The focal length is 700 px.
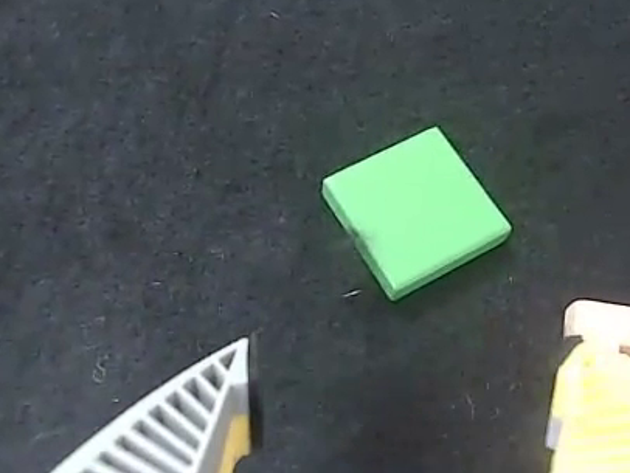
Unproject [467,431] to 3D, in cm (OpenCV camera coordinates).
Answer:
(3.5, 4.4, 16.2)

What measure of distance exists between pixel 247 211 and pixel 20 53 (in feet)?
0.279

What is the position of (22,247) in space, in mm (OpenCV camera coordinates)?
(-75, 3, 179)

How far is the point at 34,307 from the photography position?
0.173m

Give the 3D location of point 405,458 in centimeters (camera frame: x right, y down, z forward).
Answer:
(2.0, 5.0, 15.9)

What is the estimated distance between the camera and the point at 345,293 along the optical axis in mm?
175

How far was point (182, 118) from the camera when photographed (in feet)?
0.641

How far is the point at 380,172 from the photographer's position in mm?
178

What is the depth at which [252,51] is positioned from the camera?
20.5 centimetres

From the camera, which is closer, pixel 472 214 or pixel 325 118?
pixel 472 214

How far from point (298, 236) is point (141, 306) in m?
0.043

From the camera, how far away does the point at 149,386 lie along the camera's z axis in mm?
164

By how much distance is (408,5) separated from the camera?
21.2 centimetres

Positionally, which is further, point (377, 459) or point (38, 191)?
point (38, 191)

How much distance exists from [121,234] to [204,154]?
31mm

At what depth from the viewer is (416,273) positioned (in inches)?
6.59

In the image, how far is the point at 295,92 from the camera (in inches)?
7.84

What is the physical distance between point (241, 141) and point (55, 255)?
0.187 ft

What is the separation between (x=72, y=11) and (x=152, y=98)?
0.136 feet

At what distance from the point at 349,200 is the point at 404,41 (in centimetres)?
6.0
